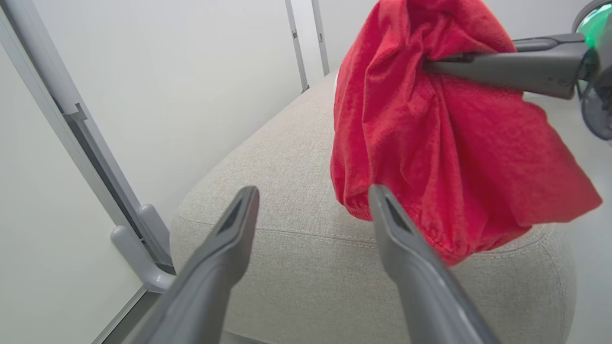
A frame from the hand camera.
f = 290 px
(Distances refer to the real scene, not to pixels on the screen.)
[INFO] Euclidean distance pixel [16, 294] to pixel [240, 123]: 71.9cm
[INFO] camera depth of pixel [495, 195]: 17.8cm
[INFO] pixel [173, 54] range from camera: 77.1cm
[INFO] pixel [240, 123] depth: 103.7cm
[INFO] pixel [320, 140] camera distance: 49.0cm
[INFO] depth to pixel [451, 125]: 17.7cm
